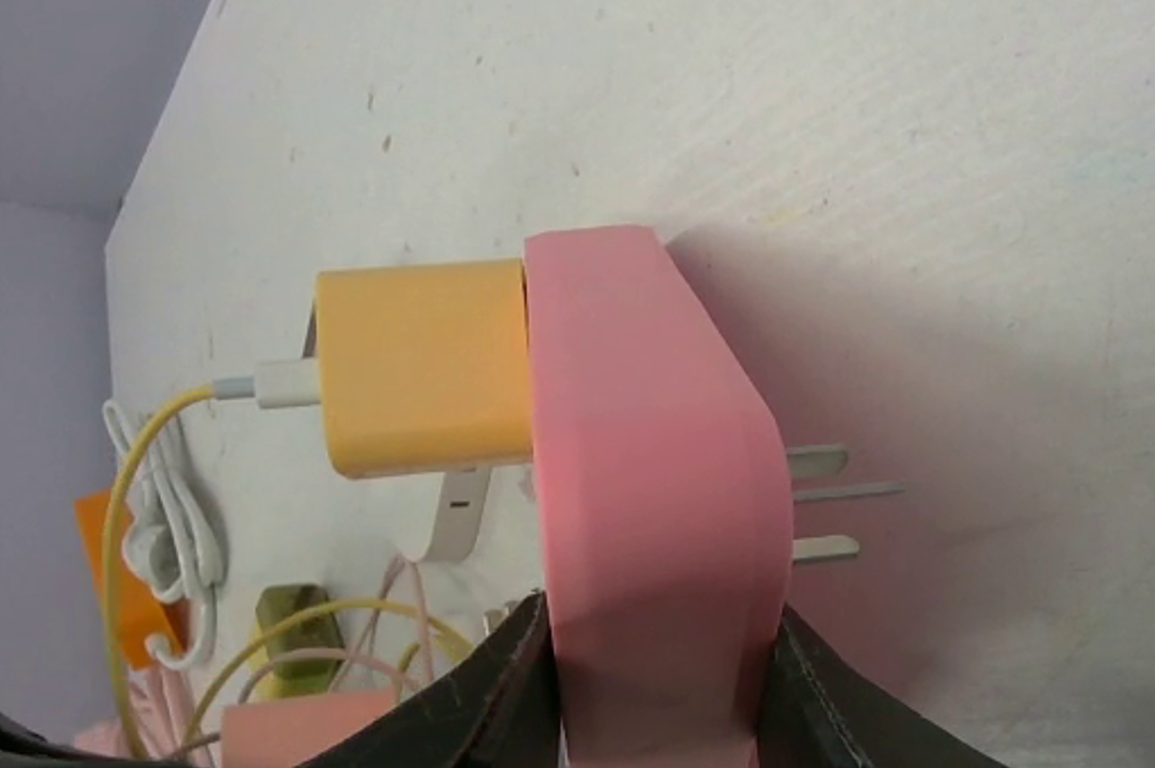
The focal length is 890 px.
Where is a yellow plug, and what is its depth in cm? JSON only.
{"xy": [419, 342], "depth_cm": 17.8}
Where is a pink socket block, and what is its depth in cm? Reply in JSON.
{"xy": [665, 509], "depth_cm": 10.7}
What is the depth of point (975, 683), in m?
0.16
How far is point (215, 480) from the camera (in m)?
0.53
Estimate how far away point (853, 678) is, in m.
0.10
